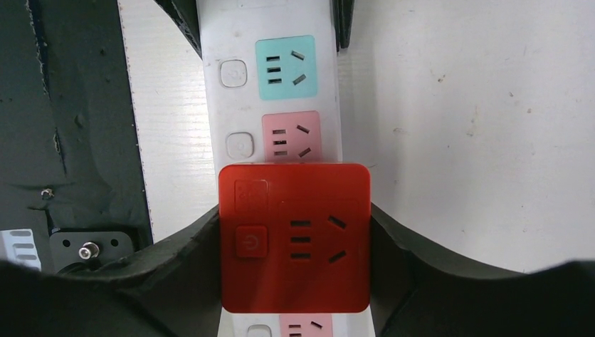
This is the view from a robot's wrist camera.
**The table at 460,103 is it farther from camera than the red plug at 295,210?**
Yes.

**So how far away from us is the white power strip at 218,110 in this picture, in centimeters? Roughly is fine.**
18 centimeters.

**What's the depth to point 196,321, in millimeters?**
94 millimeters.

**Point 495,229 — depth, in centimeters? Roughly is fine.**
22 centimeters.

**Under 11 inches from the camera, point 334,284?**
Yes.

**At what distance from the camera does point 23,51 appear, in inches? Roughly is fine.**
9 inches.

